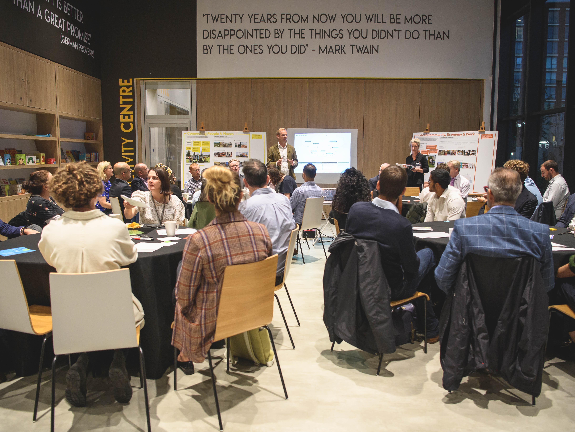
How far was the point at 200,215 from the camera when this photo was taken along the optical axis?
11.6 ft

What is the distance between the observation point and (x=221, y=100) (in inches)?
348

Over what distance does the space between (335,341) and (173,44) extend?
7634mm

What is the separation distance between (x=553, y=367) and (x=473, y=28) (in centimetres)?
759

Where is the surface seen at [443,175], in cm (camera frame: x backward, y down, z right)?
(-396, -38, 146)

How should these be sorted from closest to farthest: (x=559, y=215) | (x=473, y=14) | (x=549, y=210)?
1. (x=549, y=210)
2. (x=559, y=215)
3. (x=473, y=14)

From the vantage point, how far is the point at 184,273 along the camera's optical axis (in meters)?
2.06

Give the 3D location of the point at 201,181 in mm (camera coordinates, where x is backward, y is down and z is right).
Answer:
(-5960, -486, -1194)

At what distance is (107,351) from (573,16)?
22.7 feet

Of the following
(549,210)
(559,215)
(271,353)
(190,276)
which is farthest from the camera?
(559,215)

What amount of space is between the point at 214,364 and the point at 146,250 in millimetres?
914

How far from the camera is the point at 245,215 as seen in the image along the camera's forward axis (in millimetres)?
3175

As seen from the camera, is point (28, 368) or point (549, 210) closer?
point (28, 368)

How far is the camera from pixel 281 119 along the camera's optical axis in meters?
8.88

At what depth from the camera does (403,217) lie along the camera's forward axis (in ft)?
8.65

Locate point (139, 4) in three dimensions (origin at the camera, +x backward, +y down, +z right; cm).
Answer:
(-858, -423, -297)

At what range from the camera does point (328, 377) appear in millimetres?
2705

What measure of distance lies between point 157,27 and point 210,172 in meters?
7.71

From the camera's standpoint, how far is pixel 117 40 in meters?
8.72

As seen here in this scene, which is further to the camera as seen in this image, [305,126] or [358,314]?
[305,126]

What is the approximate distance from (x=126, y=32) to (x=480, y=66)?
717 cm

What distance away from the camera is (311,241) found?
6940 mm

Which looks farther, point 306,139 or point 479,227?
point 306,139
